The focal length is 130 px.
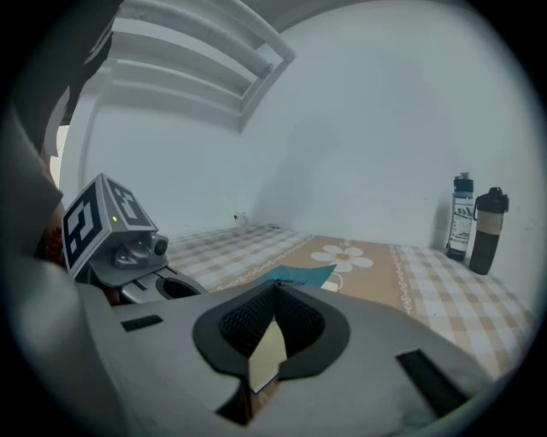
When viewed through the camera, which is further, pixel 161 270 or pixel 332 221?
pixel 332 221

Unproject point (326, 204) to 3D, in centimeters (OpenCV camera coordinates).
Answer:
(23.0, -5.0, 53.7)

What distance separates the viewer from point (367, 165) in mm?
413

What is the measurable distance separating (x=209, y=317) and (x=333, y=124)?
0.68 metres

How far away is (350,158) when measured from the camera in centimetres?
44.7

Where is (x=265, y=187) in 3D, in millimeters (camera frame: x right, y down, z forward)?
(-53, -170, 755)

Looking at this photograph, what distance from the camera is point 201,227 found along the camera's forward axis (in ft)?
2.32

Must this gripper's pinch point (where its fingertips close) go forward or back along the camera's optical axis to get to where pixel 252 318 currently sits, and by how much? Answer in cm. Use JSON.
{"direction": "back", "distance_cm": 4.0}

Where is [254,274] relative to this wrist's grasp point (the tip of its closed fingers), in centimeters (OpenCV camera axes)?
(-4.0, 8.7, 18.2)

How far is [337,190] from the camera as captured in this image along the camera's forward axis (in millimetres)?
503

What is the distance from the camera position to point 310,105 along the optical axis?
0.51 m

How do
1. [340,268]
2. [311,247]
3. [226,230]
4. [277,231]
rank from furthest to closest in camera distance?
1. [226,230]
2. [277,231]
3. [311,247]
4. [340,268]

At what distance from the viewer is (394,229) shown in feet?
1.23

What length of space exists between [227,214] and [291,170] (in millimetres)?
504

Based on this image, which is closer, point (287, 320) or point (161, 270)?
point (287, 320)

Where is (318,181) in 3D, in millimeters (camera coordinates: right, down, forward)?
(197, -154, 549)

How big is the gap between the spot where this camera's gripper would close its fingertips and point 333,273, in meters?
0.23

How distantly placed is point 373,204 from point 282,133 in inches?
22.45

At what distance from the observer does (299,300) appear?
0.223 feet

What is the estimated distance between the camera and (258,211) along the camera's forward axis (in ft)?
2.66

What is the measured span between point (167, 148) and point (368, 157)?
963 millimetres

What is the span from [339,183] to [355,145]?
0.17 metres

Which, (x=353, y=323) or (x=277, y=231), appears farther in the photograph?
(x=277, y=231)

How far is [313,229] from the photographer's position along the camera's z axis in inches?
23.24

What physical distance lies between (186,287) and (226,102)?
1.15 m

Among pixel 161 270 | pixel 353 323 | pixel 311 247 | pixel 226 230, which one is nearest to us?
pixel 353 323

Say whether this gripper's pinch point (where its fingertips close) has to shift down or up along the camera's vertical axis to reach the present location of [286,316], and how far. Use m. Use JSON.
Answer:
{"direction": "down", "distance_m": 0.019}
